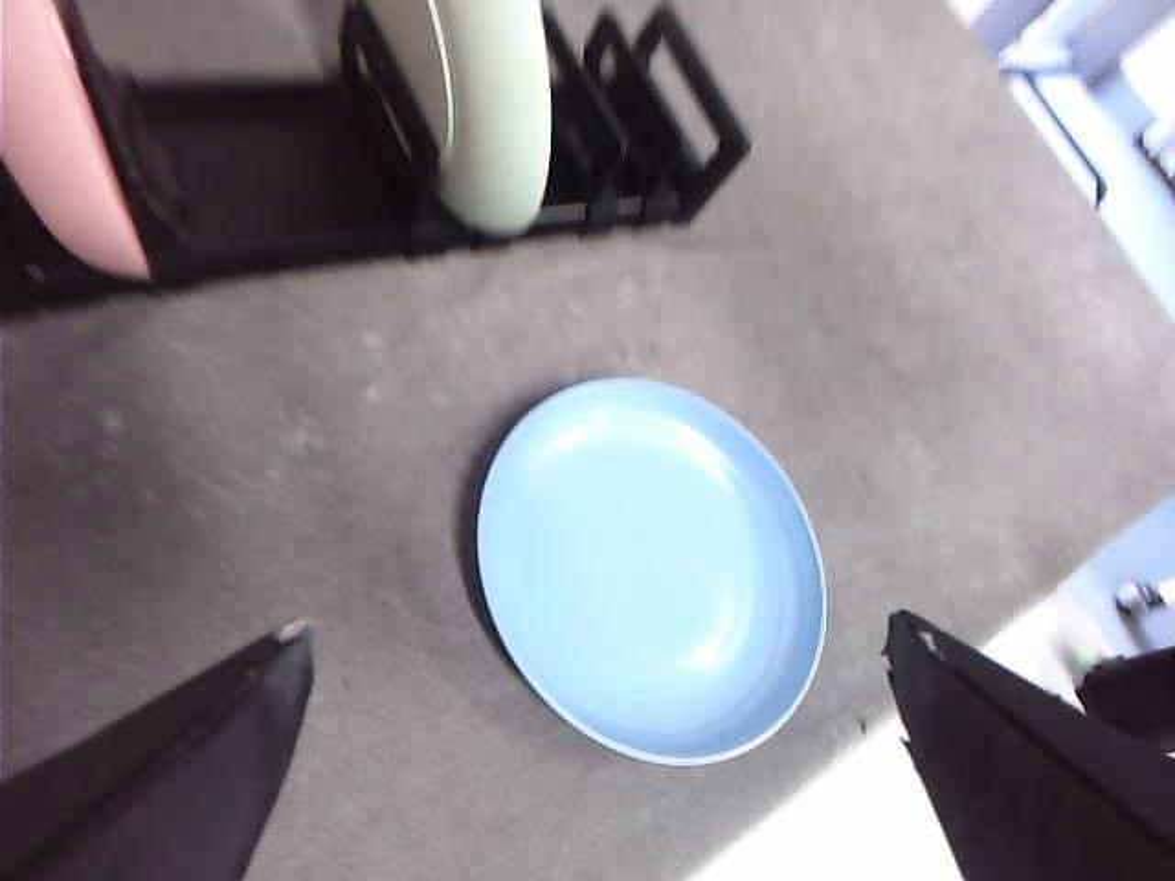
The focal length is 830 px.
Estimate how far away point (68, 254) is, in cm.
35.4
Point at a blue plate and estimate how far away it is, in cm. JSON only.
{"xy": [652, 560], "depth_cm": 44.6}
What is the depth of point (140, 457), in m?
0.36
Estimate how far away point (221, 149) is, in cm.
42.9
